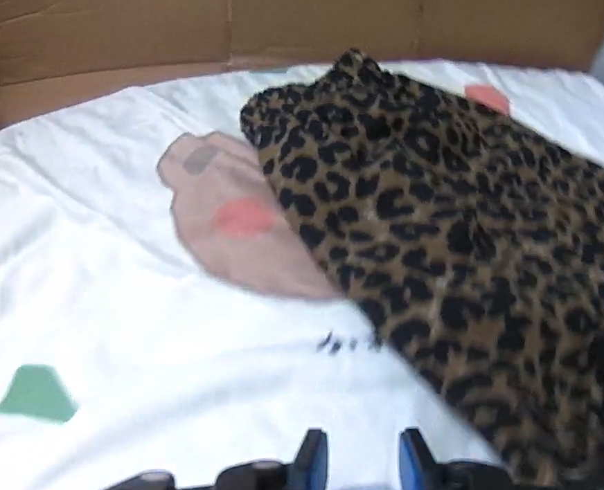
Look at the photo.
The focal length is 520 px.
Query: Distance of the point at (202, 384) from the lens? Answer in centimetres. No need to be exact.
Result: Around 27 cm
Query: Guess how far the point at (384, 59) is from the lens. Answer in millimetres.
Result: Around 533 mm
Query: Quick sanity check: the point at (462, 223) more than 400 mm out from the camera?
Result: Nope
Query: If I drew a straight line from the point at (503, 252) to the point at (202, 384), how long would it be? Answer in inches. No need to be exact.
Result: Around 8 in
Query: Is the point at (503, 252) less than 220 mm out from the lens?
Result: Nope
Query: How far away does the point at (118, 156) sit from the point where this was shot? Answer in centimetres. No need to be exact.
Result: Around 38 cm
